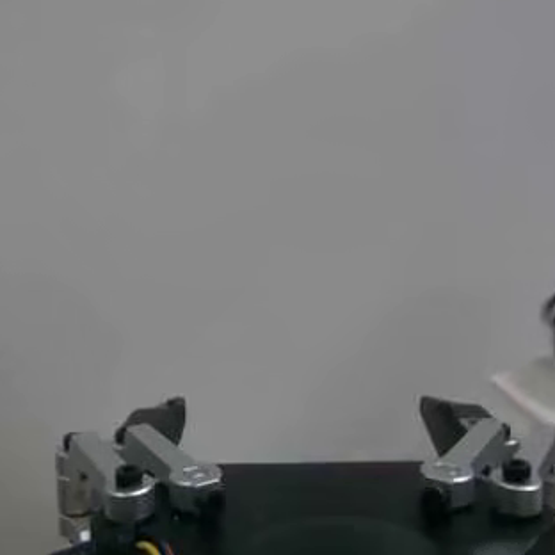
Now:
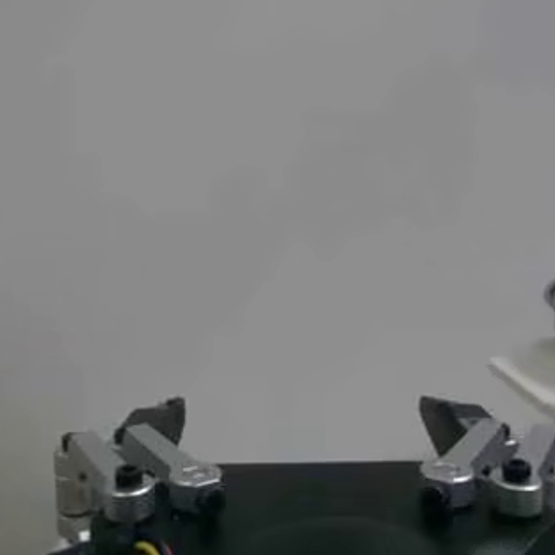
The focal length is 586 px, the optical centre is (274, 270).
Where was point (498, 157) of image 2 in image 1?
[490, 169]
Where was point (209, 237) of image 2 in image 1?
[207, 250]
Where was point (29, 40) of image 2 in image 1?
[26, 57]
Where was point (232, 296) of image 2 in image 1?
[230, 308]
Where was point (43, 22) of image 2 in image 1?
[40, 39]
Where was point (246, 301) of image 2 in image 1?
[245, 313]
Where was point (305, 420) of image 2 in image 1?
[304, 429]
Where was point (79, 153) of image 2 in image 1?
[77, 169]
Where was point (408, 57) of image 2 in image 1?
[401, 72]
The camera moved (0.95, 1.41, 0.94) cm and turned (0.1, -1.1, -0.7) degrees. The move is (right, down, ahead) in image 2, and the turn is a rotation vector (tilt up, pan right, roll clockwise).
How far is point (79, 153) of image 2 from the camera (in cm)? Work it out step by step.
Same point in image 1: (77, 169)
Lens distortion: small
Without the rotation = (77, 169) rotated by (-0.1, 1.1, 0.7) degrees = (91, 168)
Disparity in y = 168 - 153 = 15 px
Pixels from centre = 168 - 270 = -102 px
Depth = (focal length * move down - pixels from centre * move ahead) / disparity = (586 * 1.41 - (-102) * 0.94) / 15 = (826.26 - (-95.88)) / 15 = 922.14 / 15 = 61.5 cm
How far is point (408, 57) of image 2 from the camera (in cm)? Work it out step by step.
Same point in image 1: (401, 72)
Lens distortion: small
Without the rotation = (401, 72) rotated by (-0.1, 1.1, 0.7) degrees = (415, 74)
Disparity in y = 74 - 57 = 17 px
Pixels from centre = 74 - 270 = -196 px
Depth = (focal length * move down - pixels from centre * move ahead) / disparity = (586 * 1.41 - (-196) * 0.94) / 17 = (826.26 - (-184.24)) / 17 = 1010.5 / 17 = 59.4 cm
